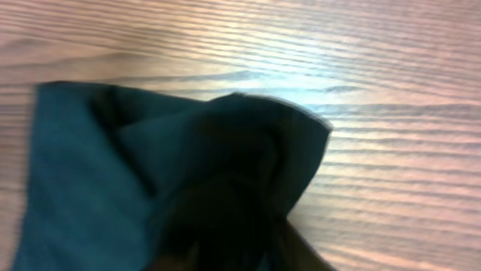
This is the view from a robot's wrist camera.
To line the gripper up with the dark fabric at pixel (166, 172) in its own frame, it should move 5 cm to the left and 3 cm down.
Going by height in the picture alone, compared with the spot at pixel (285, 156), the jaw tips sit lower.
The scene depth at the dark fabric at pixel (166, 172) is 17 cm.
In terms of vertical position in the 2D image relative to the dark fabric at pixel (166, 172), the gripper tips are further down.
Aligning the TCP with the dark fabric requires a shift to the left.
